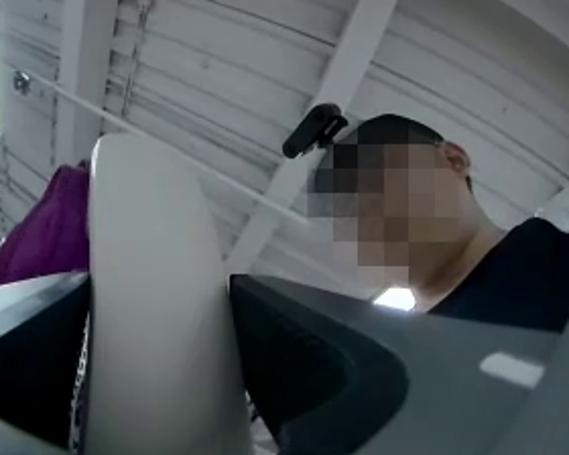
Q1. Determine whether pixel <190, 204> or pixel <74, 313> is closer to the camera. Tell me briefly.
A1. Pixel <74, 313>.

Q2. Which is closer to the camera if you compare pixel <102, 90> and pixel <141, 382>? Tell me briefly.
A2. That would be pixel <141, 382>.

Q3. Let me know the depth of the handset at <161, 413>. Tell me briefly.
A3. That's 7.6 centimeters.

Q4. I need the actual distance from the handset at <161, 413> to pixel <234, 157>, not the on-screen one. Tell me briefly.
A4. About 208.7 centimeters.

